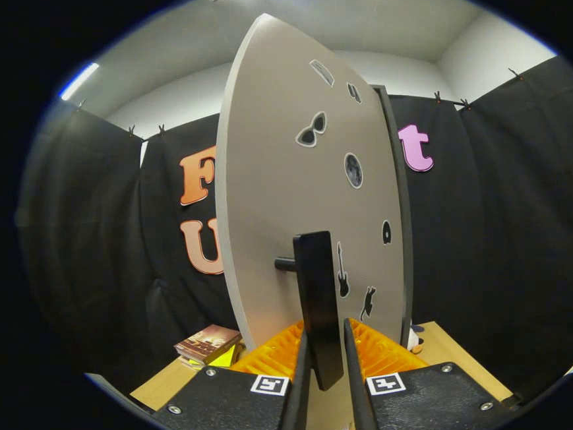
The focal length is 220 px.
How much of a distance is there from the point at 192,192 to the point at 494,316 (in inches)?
66.37

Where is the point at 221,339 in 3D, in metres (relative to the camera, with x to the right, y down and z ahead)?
(-0.269, 0.506, 0.646)

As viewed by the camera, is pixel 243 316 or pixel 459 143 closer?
pixel 243 316

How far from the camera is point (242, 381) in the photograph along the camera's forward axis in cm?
6.1

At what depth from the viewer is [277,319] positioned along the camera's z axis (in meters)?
0.132

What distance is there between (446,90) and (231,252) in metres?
1.985

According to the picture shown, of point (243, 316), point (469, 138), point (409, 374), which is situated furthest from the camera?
point (469, 138)

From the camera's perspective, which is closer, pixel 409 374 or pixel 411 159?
pixel 409 374

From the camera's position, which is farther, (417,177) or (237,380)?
(417,177)

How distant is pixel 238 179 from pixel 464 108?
1.389 m

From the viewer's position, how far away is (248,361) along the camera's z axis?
85 millimetres

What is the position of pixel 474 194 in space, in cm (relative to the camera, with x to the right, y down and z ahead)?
(88.5, -13.7, 74.5)

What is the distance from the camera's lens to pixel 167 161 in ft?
3.495

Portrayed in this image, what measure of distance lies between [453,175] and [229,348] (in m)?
1.276

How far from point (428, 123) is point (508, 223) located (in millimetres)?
698

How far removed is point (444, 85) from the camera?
1.106m

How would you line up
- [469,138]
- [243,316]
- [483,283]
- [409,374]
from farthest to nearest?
[469,138]
[483,283]
[243,316]
[409,374]

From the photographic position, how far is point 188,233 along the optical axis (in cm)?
98.8

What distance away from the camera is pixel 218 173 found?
12.7 centimetres

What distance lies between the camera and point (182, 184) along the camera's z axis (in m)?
1.026

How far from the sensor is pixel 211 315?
3.111 feet

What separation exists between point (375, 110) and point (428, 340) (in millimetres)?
871

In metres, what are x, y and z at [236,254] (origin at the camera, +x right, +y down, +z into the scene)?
(-0.030, 0.026, 0.121)
